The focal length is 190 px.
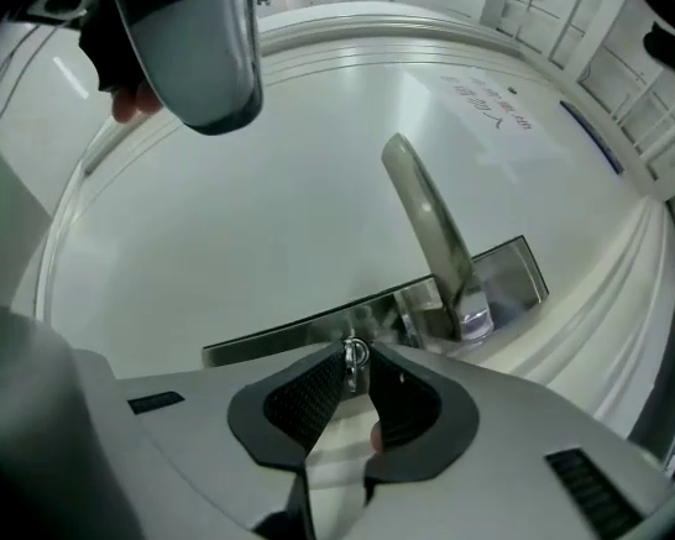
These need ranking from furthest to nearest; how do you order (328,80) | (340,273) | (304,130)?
(328,80) > (304,130) > (340,273)

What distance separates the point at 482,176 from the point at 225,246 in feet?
0.984

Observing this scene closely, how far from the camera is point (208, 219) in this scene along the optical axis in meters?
0.195

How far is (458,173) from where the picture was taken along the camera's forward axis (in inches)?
6.69

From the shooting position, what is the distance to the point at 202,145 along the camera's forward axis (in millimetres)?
244

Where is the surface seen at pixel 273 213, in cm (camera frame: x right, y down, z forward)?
(-6.7, -5.8, 18.5)

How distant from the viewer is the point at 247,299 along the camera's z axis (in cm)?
16.2

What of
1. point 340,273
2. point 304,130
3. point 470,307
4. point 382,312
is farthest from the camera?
point 304,130

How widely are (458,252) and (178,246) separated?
279 mm

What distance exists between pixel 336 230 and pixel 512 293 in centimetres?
17.0

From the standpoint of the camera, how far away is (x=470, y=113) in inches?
7.61

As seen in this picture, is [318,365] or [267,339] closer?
[318,365]

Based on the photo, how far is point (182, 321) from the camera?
0.163 meters

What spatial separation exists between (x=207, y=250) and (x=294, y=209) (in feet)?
0.354

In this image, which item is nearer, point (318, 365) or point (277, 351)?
point (318, 365)

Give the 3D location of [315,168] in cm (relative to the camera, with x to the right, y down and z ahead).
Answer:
(-2.6, -11.4, 19.3)

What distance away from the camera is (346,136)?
0.663 feet

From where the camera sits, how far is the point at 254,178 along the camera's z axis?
0.664 feet

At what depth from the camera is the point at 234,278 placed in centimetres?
16.9

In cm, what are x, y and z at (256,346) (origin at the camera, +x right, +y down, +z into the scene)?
(-6.7, 6.4, 14.5)

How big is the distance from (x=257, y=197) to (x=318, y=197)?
7.2 cm

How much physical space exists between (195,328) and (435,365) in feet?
0.663

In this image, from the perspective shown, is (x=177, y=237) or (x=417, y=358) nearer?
(x=417, y=358)
